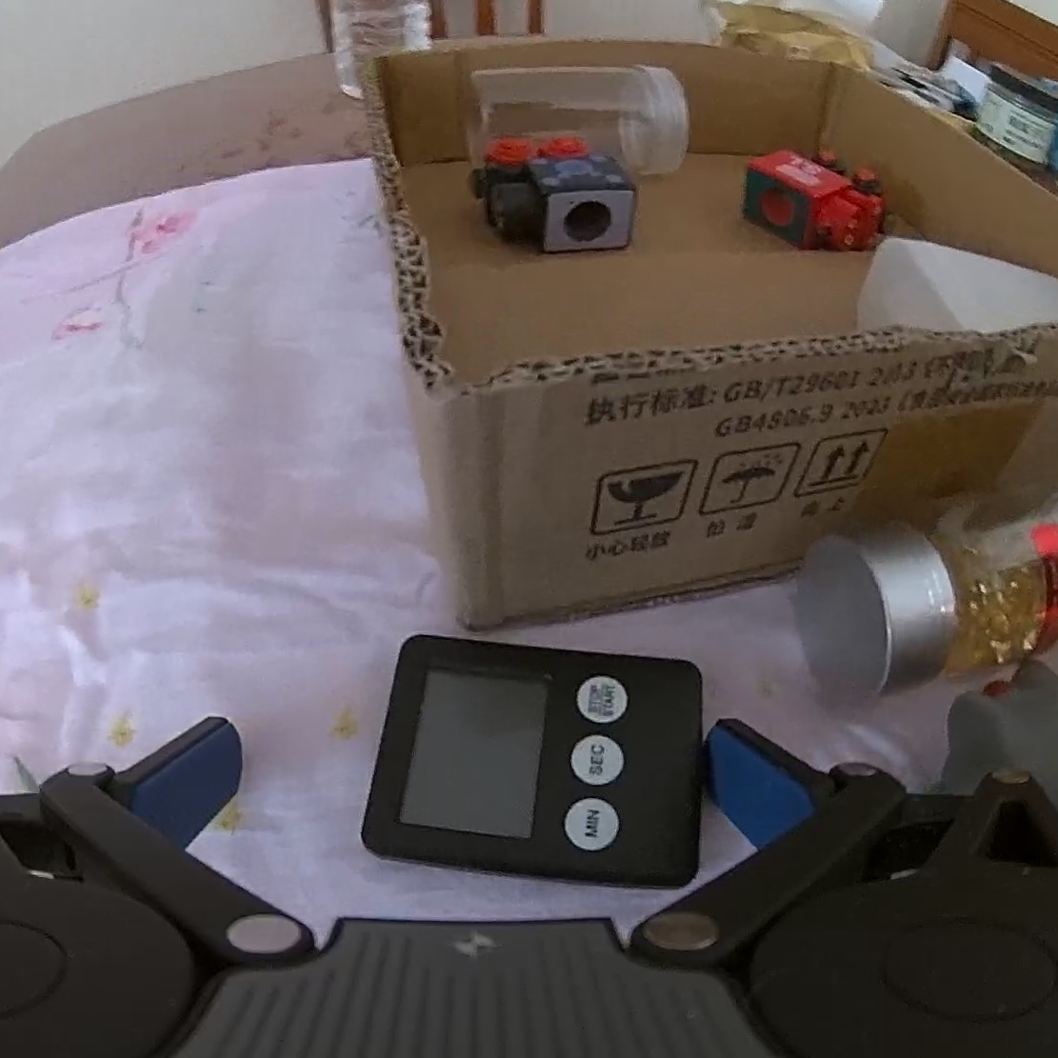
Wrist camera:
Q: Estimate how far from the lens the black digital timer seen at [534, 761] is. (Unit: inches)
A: ~5.5 inches
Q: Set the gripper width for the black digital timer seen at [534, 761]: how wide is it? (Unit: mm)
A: ~67 millimeters
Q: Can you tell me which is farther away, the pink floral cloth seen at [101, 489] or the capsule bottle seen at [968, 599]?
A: the pink floral cloth
